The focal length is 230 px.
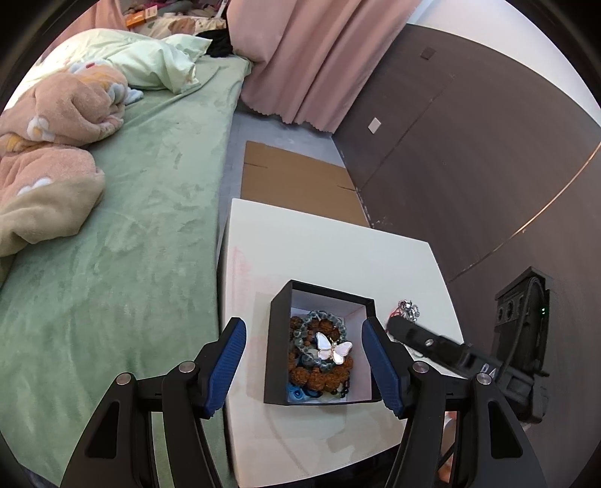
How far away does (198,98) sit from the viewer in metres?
0.462

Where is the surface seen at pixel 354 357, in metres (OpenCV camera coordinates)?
(0.061, 0.112, 0.247)

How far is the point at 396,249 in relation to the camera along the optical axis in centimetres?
42.6

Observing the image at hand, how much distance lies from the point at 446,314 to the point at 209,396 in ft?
1.510

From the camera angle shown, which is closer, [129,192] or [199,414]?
[199,414]

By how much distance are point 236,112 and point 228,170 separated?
721 mm

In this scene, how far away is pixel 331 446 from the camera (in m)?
0.192

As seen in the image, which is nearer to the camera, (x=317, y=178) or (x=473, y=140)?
(x=473, y=140)

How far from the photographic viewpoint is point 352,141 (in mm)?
1411

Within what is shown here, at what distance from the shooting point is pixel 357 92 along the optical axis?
1.278 meters

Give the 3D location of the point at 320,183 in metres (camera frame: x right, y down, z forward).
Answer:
(0.105, -0.433, 1.242)

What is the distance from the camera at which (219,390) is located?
0.073 metres

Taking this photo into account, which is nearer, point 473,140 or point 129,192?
point 129,192

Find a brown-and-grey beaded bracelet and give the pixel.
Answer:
(319, 345)

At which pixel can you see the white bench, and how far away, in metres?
[331, 248], 0.351 metres

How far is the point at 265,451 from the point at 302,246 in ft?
0.869

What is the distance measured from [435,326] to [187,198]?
46.0 centimetres

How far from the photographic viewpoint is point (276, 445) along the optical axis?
0.573ft

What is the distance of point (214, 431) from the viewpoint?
16.4 cm
